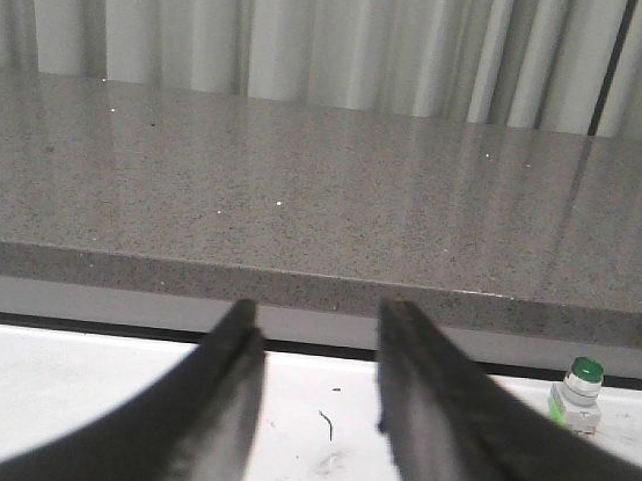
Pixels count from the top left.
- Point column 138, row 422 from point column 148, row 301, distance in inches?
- 20.3 inches
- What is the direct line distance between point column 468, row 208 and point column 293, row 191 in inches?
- 8.7 inches
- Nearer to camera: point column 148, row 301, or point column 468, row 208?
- Point column 148, row 301
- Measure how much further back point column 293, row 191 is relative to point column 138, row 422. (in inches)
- 25.0 inches
